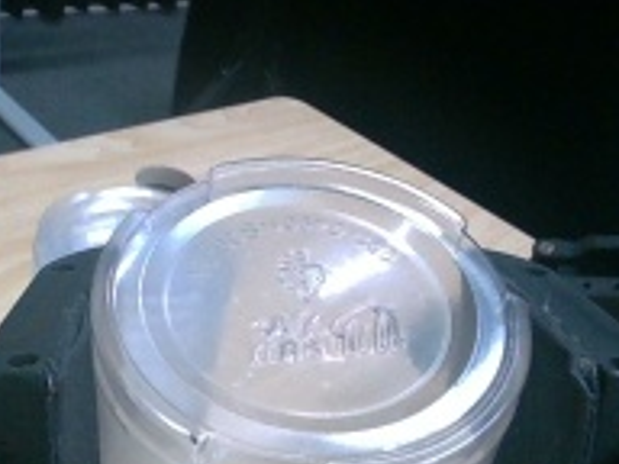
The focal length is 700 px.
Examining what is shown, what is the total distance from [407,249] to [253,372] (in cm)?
3.0

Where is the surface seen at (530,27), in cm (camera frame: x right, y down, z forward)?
(33.5, -31.3, 114.8)

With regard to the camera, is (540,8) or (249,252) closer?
(249,252)

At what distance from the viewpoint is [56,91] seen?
1947mm

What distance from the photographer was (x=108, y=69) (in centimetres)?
216.4

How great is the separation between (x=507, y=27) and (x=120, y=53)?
4.910 ft

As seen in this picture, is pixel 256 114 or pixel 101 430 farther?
pixel 256 114

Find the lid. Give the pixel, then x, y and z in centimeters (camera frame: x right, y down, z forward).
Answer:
(311, 307), at (0.0, 1.0, 9.2)

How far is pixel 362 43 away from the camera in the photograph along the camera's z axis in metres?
1.399

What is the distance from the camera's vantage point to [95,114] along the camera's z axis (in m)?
1.901

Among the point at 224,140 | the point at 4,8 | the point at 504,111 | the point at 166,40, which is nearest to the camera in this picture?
the point at 224,140

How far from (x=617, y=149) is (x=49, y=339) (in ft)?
3.723

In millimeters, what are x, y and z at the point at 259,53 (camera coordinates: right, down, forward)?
(-119, -409, 1636)

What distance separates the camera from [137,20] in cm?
260.2

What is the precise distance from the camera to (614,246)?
0.910ft

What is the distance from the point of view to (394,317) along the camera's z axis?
92 millimetres

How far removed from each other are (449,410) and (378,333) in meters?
0.013

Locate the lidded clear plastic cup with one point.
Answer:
(301, 426)

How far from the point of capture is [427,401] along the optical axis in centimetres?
8.3
